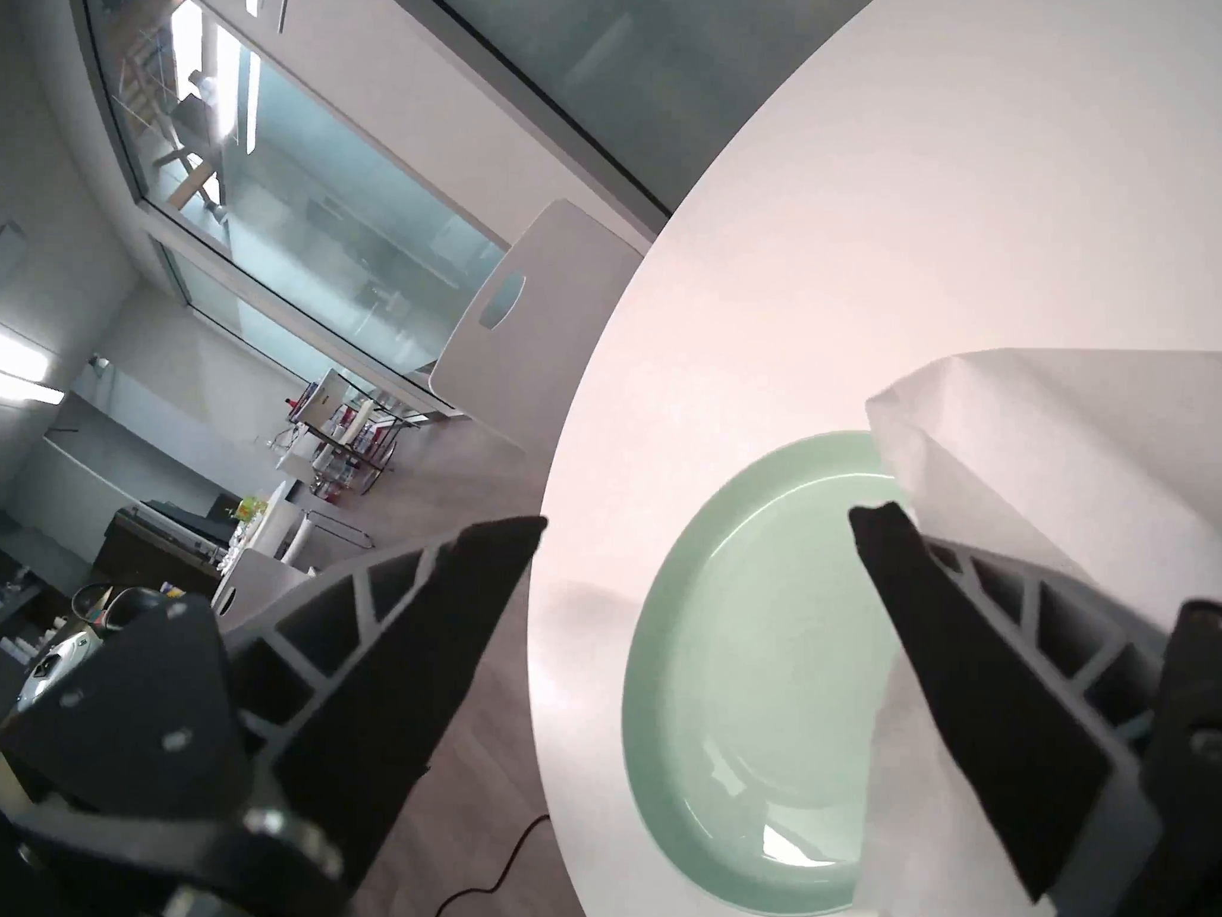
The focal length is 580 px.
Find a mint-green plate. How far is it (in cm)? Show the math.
Position in the image: (760, 700)
Endpoints: (720, 899), (801, 441)
Size in pixels = sqrt((801 - 720)^2 + (899 - 441)^2) = 465 px
Actual size ≈ 18.7 cm
Depth = focal length * actual size / size in pixels = 580 * 18.7 / 465 = 23.3 cm
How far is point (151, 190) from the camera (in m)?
2.927
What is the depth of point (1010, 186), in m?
0.310
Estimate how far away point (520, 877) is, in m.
1.298
